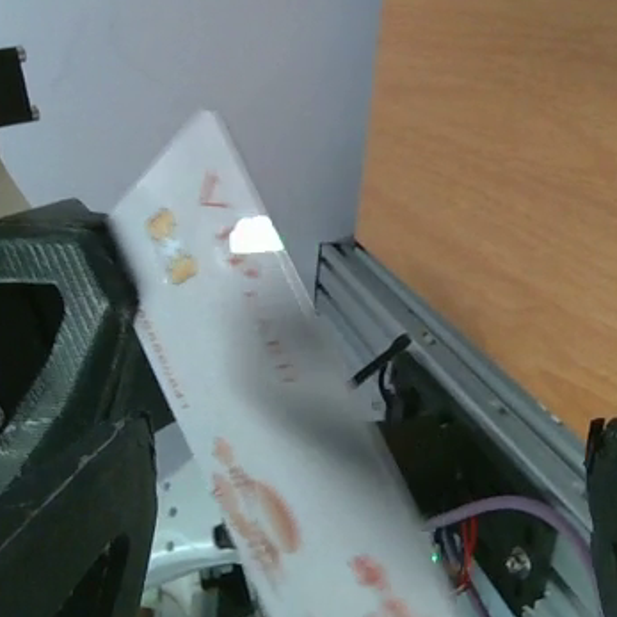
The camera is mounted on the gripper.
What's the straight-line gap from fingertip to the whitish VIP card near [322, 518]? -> about 0.011 m
